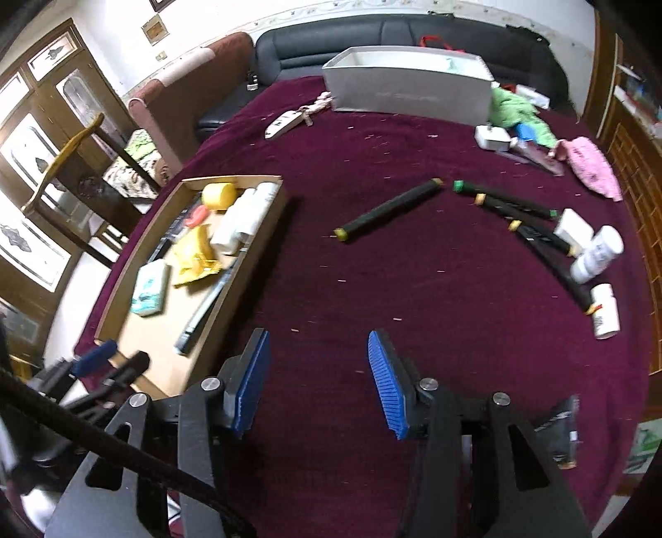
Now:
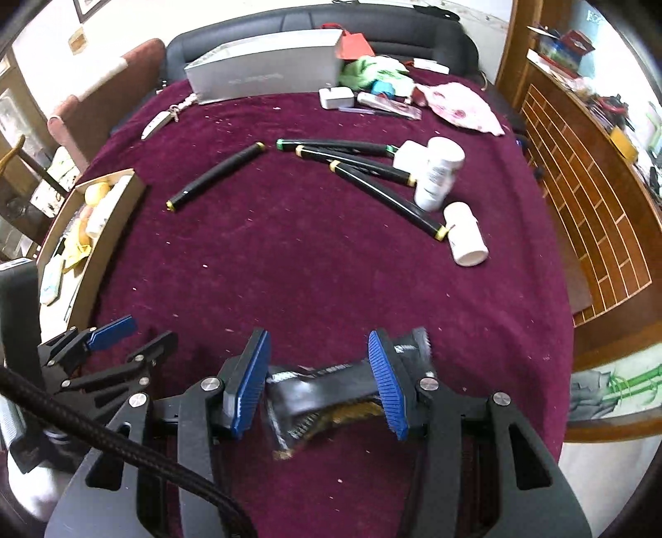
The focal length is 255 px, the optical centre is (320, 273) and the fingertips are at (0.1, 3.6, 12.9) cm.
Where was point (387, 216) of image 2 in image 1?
[553, 287]
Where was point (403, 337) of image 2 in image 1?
[563, 402]
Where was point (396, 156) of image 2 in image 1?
[559, 224]
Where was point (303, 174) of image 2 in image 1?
[483, 226]
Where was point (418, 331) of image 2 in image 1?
[573, 398]
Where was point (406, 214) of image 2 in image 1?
[569, 288]
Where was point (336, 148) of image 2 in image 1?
[511, 203]
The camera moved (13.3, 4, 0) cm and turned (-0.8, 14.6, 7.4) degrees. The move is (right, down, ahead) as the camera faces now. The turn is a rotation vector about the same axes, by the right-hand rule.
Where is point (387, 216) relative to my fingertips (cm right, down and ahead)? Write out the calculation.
In image 1: (553, 287)
Lens distortion: too large to triangulate
Depth by eye ≈ 25.0 cm
Right of the camera ≈ 6.9 cm
Down from the camera ≈ -5.8 cm
From the fingertips = (right, down, depth) - fingertips = (6.9, -5.8, 25.0) - (0.1, 3.6, 12.9) = (6.8, -9.4, 12.1) cm
Between the fingers? no
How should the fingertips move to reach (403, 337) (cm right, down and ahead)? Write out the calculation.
In image 1: (563, 402)
Lens distortion: too large to triangulate
Depth by eye ≈ 18.1 cm
Right of the camera ≈ 6.3 cm
Down from the camera ≈ 4.9 cm
From the fingertips = (right, down, depth) - fingertips = (6.3, 4.9, 18.1) - (0.1, 3.6, 12.9) = (6.2, 1.3, 5.2) cm
Between the fingers? no
